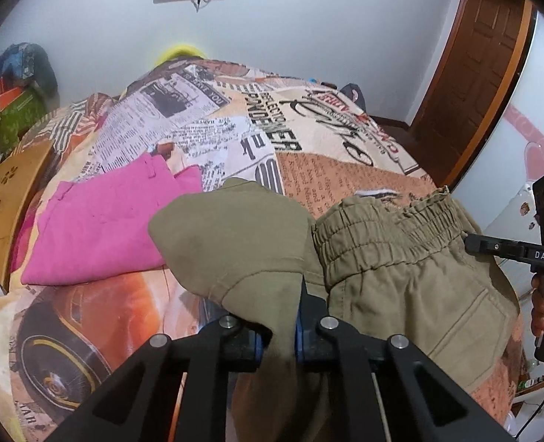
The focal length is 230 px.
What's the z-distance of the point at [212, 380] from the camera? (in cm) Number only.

5.0

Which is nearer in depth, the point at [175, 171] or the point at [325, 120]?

point at [175, 171]

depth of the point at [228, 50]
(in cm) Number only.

109.5

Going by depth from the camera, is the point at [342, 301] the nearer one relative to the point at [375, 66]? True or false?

True.

